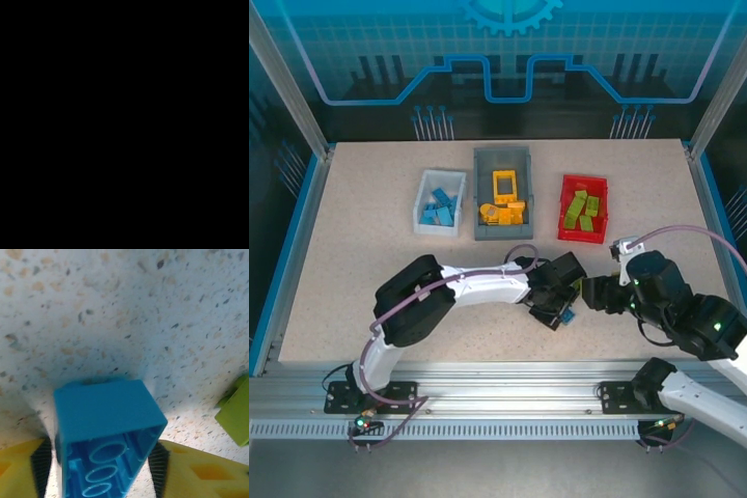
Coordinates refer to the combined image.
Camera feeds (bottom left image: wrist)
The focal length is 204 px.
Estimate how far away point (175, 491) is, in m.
0.06
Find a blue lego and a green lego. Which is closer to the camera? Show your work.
Blue lego: pixel (105, 422), depth ≈ 6.0 cm
Green lego: pixel (243, 414), depth ≈ 9.7 cm
Depths: 6.0 < 9.7
Closer to the camera: blue lego
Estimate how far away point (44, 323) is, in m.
0.05
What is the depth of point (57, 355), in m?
0.06
